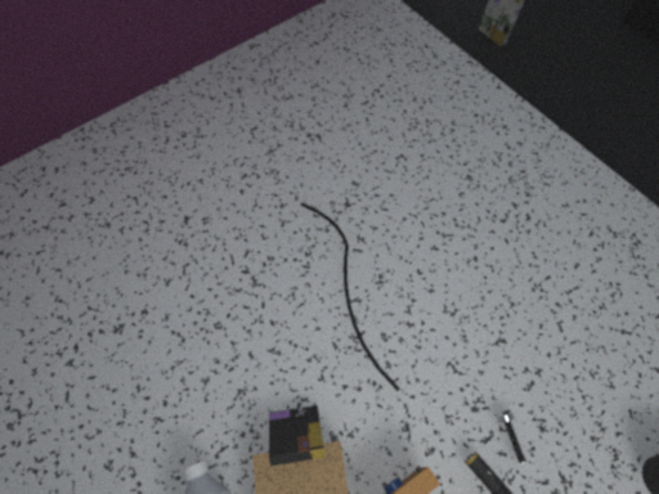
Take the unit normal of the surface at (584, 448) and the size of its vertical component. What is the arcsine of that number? approximately 90°
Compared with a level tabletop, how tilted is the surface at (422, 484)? approximately 0°
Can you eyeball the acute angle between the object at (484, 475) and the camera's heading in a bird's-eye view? approximately 42°
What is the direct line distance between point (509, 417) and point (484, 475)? approximately 8.2 centimeters
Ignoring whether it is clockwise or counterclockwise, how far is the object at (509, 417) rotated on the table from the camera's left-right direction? approximately 77°
